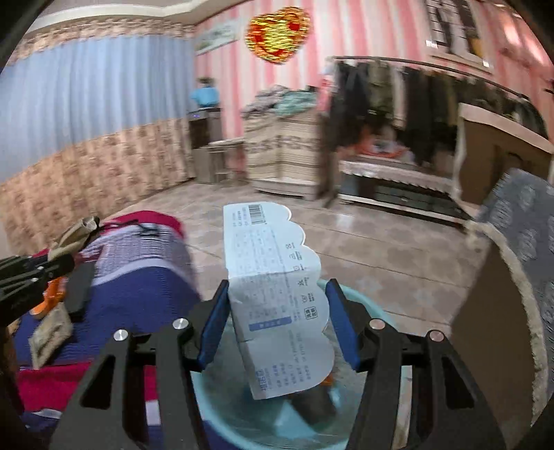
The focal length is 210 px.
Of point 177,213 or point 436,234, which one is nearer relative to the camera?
point 436,234

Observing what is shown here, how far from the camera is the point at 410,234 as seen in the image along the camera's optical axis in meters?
1.363

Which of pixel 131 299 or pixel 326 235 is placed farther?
pixel 326 235

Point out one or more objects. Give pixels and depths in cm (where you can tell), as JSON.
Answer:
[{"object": "pale blue paper package", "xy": [277, 294], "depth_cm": 11.3}, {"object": "turquoise basket", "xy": [221, 408]}]

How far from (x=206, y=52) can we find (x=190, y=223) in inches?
102.43

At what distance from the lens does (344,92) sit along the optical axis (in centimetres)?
134.8

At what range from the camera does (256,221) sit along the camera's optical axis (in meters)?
0.158

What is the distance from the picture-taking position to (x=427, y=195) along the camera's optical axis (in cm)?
146.9

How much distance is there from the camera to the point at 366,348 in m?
0.065

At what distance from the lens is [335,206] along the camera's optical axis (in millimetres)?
1867

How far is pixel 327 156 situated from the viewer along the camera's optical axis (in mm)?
1941

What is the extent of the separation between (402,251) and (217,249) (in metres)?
1.189

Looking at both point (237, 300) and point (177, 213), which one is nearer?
point (237, 300)

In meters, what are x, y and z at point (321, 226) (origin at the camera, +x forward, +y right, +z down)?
(1.554, 0.320, -0.007)

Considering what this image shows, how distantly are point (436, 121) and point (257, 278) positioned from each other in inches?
67.60

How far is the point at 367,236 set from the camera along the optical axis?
1.387m

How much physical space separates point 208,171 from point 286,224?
2.809 metres

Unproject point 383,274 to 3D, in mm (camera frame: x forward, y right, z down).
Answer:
(1023, 563, 254)
